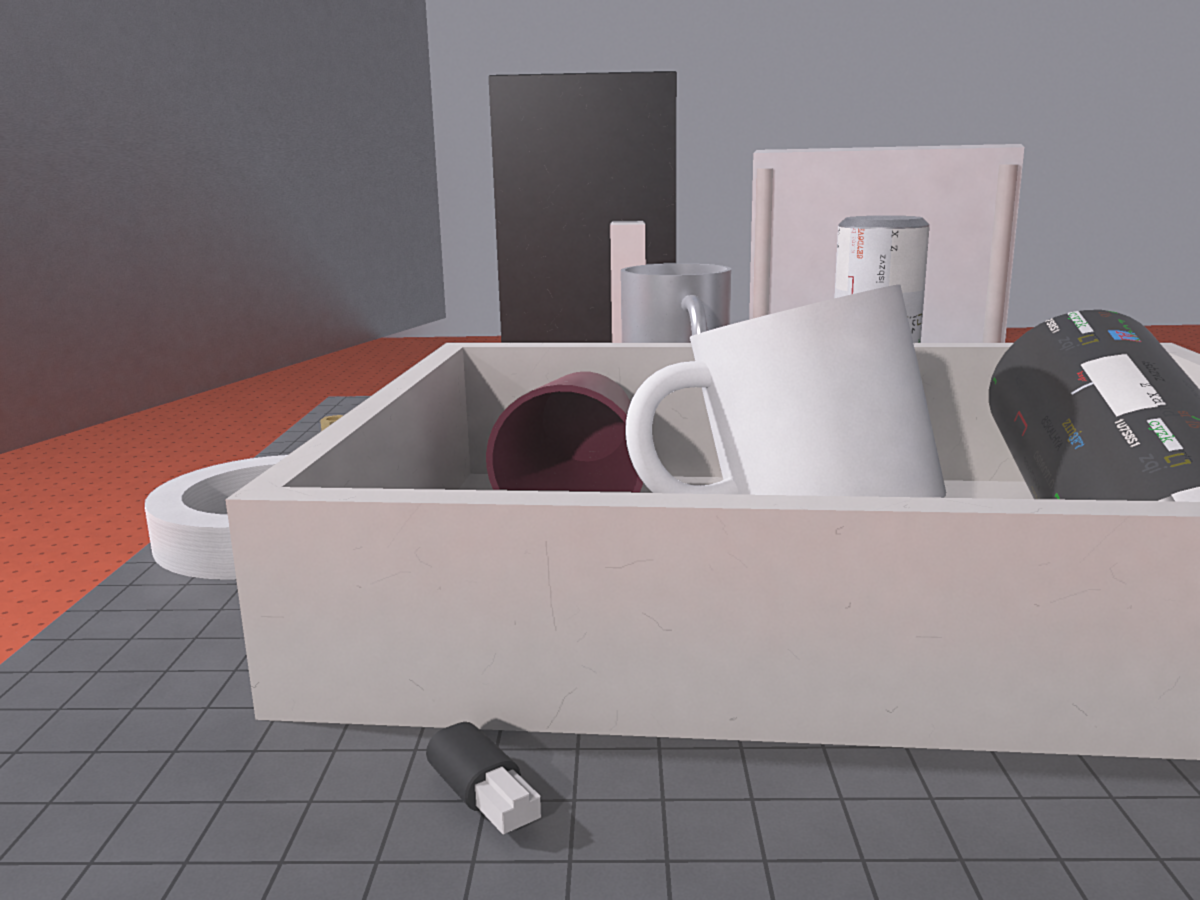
nearest to cam (the mug at <804, 404>|the plug at <483, 776>) - The plug
the point at <266, 389> distance from lens - 383.3 centimetres
the plug at <483, 776>–the cup at <564, 439> distance - 27.0 centimetres
